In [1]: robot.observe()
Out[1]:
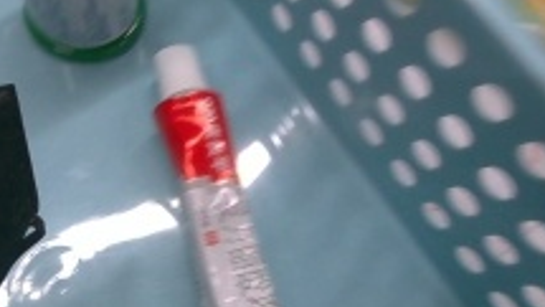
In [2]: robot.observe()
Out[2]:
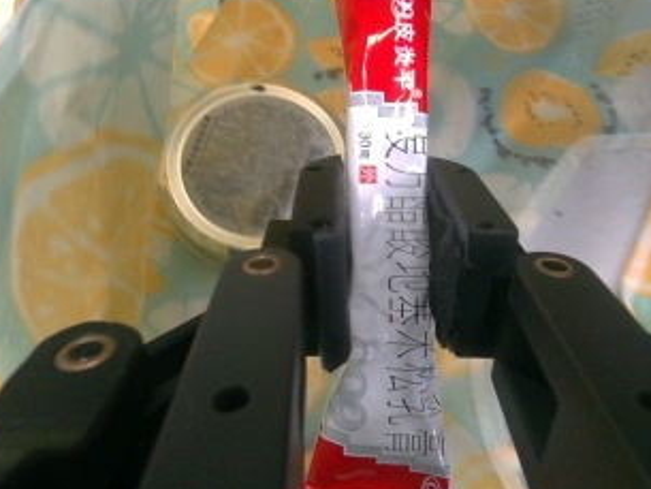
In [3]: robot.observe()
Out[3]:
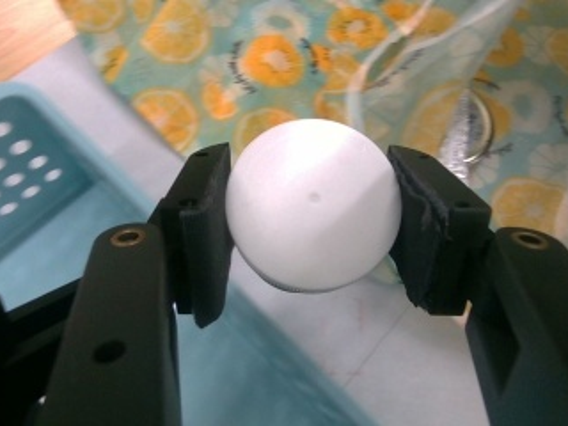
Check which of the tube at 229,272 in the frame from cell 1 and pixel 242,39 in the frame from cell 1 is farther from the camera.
Pixel 242,39 in the frame from cell 1 is further.
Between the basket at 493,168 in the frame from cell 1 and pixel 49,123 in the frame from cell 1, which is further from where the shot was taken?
It would be pixel 49,123 in the frame from cell 1.
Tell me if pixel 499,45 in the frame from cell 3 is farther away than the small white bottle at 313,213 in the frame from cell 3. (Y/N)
Y
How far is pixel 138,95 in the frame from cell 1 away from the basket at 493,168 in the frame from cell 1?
~110 millimeters
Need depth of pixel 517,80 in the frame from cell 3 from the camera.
Pixel 517,80 in the frame from cell 3 sits about 294 millimeters away.
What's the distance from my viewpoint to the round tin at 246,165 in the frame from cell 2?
It's roughly 161 millimeters from the lens.
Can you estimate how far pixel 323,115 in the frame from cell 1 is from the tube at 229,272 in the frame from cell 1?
Around 63 millimeters, point to point.
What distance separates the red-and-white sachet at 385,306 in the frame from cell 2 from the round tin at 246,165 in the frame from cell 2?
My estimate is 91 millimeters.
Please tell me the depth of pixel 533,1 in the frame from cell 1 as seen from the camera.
About 180 millimeters from the camera.
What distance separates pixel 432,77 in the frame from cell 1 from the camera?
That's 126 millimeters.
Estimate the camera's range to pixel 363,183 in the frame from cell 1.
It's 177 millimeters away.
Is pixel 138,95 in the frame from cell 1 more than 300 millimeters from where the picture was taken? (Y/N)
N
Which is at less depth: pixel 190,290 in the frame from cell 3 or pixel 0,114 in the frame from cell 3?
Pixel 190,290 in the frame from cell 3 is closer.
